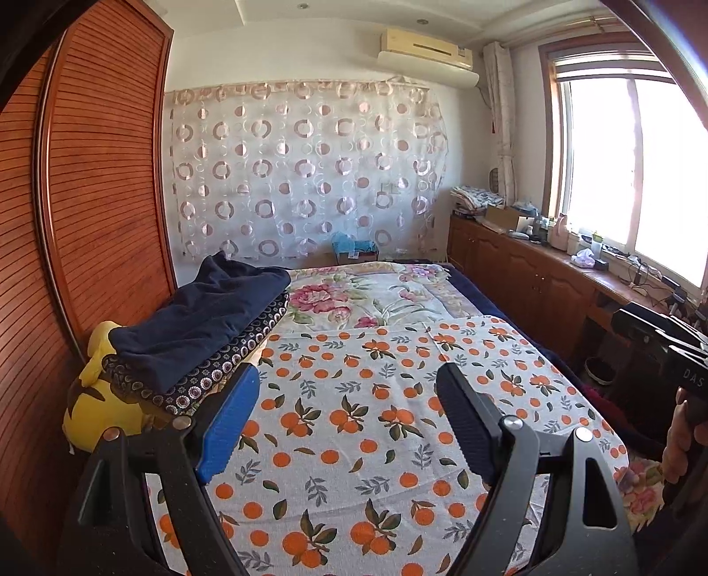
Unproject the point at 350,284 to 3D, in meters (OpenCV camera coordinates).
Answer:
(0.014, -0.072, 1.303)

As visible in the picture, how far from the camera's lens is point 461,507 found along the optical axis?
7.96 inches

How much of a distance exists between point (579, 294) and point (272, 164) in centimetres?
209.3

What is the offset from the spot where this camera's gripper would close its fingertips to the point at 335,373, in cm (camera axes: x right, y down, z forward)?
(-1.8, 7.4, 26.5)

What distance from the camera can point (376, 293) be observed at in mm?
1225

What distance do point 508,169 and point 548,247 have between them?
785mm

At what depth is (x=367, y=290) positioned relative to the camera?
125.8cm

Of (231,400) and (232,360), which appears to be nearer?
(231,400)

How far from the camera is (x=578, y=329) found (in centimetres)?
102.5

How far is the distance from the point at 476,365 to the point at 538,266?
129.1 centimetres

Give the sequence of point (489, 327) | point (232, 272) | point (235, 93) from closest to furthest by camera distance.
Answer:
1. point (232, 272)
2. point (489, 327)
3. point (235, 93)

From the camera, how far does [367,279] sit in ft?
4.50

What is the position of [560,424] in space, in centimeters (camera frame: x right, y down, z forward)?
(30.5, 17.8, 27.4)

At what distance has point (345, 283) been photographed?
4.310 feet

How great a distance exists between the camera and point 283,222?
1969mm

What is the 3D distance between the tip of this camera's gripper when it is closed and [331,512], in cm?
18.8

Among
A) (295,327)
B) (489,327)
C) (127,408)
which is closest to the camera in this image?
(127,408)

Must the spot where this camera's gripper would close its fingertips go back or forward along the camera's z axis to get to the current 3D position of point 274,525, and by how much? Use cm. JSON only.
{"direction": "forward", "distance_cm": 5.8}

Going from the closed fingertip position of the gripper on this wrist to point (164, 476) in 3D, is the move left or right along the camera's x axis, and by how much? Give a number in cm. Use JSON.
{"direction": "left", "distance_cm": 4.7}

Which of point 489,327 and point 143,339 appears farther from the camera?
point 489,327

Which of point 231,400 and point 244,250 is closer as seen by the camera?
point 231,400

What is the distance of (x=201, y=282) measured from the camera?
400 mm

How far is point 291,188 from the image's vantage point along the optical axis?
1.87 meters

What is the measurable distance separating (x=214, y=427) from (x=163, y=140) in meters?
2.31

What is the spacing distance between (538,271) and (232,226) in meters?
2.10

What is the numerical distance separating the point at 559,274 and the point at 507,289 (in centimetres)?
44.1

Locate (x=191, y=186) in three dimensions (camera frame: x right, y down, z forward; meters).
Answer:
(-1.169, -0.850, 1.691)
